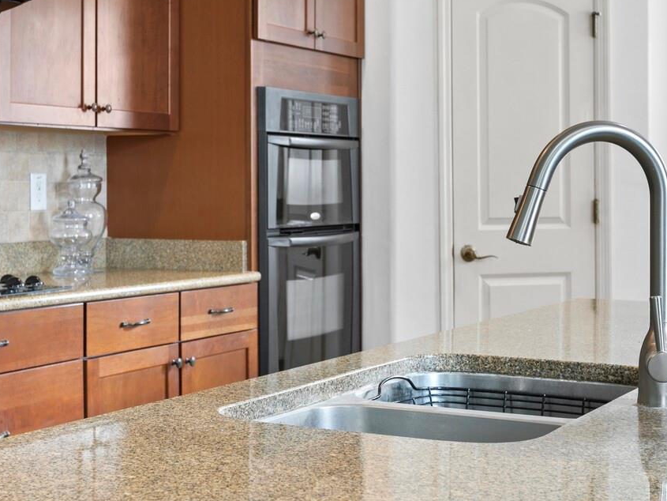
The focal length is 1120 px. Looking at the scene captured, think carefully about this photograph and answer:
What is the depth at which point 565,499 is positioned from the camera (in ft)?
3.47

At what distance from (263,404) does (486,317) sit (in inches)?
119

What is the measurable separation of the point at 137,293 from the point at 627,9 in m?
2.49

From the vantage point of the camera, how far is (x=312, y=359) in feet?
13.4

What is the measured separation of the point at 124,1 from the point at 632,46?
2.13 m

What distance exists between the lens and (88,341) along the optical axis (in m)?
3.07

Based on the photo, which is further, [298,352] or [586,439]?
[298,352]

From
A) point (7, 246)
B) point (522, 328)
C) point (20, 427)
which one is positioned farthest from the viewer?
point (7, 246)

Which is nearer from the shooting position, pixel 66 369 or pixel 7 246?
pixel 66 369

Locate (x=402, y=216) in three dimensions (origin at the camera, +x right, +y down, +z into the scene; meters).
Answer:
(0.27, -0.14, 4.41)

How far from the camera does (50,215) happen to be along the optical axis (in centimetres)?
386

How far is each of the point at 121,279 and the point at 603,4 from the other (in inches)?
92.6

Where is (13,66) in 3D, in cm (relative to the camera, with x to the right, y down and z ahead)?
(-94, -54, 325)

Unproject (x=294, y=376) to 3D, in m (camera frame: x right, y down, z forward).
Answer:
(-0.06, 0.19, 1.76)

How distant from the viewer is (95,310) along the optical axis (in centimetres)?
308

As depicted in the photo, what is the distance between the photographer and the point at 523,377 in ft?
6.19

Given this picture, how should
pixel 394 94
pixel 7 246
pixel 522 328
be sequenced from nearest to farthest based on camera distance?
pixel 522 328, pixel 7 246, pixel 394 94

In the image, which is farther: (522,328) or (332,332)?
(332,332)

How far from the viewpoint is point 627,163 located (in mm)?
4584

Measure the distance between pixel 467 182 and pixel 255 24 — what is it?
1.17 meters

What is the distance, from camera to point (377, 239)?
441 cm

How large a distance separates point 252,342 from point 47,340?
1006 mm

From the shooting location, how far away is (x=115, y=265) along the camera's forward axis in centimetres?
407
